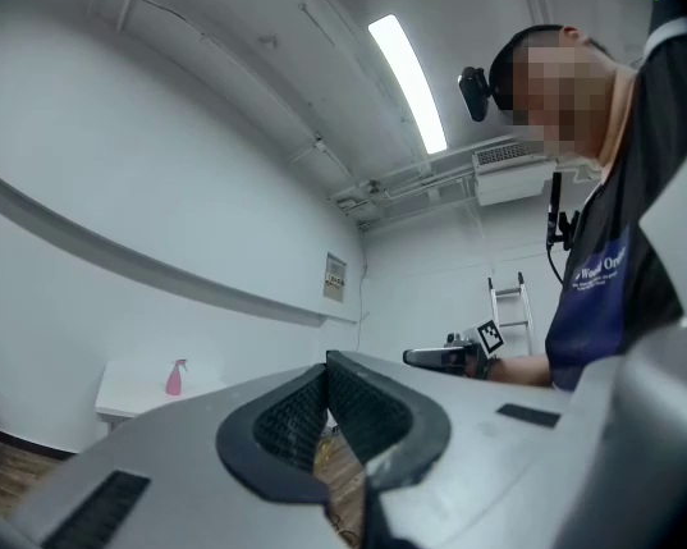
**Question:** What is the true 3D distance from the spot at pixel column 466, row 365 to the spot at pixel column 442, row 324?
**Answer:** 7.5 ft

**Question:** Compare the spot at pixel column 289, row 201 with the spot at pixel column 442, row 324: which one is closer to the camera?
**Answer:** the spot at pixel column 289, row 201

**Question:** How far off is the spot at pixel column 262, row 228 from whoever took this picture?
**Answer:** 5.2 ft

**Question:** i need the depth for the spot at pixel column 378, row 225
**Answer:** 10.8 ft

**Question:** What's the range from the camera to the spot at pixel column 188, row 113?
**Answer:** 3.1 ft

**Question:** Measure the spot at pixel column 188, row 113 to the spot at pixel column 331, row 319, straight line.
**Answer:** 8.7 ft

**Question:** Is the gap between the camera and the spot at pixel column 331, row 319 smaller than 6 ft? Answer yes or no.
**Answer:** no

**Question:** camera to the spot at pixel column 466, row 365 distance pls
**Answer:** 1.0 ft

